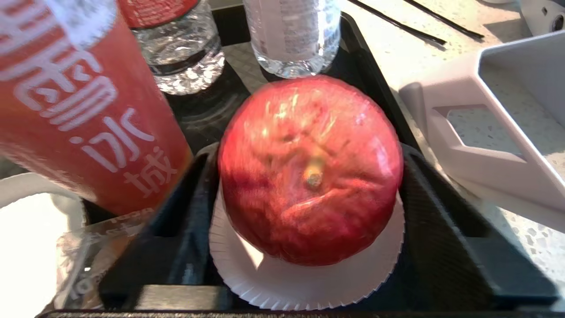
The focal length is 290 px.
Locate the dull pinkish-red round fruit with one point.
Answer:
[308,170]

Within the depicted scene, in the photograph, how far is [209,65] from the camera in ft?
0.78

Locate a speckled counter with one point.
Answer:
[397,48]

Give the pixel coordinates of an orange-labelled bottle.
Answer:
(79,101)

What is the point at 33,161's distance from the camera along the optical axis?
0.369 feet

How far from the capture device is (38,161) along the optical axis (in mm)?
113

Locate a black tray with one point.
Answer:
[441,212]

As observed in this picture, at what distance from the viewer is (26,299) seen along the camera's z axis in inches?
7.12

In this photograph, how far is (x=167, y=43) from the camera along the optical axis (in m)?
0.20

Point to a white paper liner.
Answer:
[308, 282]

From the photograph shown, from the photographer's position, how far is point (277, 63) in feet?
0.76

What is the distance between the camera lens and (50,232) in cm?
20.4

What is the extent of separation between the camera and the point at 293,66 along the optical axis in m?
0.23
